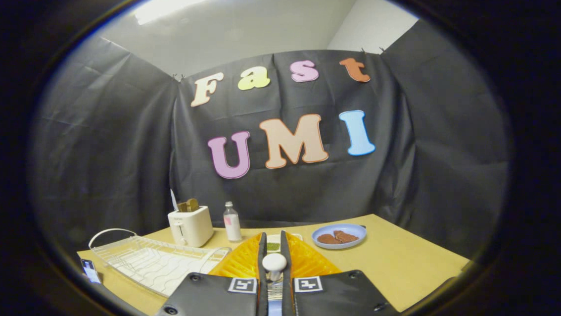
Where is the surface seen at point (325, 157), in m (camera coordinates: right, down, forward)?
(0.257, -0.004, 0.909)

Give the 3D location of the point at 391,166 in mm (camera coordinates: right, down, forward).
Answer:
(637, 42, 772)

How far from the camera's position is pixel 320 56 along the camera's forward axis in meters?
1.02

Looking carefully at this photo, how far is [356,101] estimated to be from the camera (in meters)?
0.91

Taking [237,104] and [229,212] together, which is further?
[237,104]

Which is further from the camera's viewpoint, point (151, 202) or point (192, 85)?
point (192, 85)

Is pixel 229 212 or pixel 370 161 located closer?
pixel 229 212

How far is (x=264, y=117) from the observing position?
3.340 ft

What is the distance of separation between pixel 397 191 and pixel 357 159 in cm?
32.4

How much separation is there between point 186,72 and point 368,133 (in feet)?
5.92

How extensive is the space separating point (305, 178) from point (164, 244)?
2.686 feet

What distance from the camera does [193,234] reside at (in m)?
0.49

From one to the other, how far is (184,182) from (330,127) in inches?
42.01

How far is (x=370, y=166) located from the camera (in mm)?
808

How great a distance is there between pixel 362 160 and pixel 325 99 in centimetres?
49.2

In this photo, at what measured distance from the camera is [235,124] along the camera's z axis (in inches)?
41.19

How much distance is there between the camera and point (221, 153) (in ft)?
3.39

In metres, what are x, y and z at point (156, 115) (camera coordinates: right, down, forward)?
(-0.909, -0.386, 0.903)

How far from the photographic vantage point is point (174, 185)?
3.198 feet

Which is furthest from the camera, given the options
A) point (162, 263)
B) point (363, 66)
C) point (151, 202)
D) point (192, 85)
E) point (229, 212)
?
point (192, 85)

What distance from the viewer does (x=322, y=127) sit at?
94.1cm

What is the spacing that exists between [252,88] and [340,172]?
0.89m

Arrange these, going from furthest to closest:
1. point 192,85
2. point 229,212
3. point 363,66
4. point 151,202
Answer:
point 192,85 > point 363,66 > point 151,202 > point 229,212
